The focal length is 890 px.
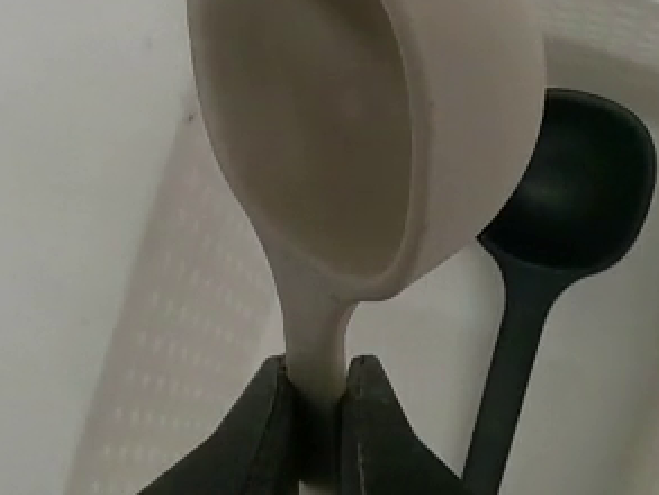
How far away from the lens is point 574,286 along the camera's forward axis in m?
0.244

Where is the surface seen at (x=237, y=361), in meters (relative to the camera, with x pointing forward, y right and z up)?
(0.257, -0.026, -0.033)

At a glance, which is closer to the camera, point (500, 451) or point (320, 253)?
point (320, 253)

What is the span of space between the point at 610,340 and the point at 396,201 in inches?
5.85

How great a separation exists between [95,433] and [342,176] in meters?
0.095

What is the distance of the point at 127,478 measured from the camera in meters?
0.210

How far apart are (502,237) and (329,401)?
0.364 feet

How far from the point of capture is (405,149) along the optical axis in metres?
0.113

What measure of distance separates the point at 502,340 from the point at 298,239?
12.8cm

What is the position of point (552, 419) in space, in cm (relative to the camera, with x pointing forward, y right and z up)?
(24.8, 6.3, -4.9)

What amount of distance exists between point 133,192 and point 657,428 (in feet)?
0.560

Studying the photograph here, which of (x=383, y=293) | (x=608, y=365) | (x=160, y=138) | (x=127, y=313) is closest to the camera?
(x=383, y=293)

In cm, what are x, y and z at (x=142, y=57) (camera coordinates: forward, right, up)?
(27.9, -5.8, 5.9)

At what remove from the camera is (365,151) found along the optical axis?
0.392 feet

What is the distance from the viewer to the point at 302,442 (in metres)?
0.104

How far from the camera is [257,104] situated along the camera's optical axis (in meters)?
0.125

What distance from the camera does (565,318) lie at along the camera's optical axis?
24.6 cm

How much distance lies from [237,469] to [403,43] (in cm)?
5.0

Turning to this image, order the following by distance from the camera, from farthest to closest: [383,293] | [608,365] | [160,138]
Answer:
[160,138] → [608,365] → [383,293]

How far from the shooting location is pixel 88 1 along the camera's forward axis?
0.926 ft

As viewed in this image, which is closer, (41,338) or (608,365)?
(608,365)

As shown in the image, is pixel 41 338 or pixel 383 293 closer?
pixel 383 293

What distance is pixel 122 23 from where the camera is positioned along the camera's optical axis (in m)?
0.279
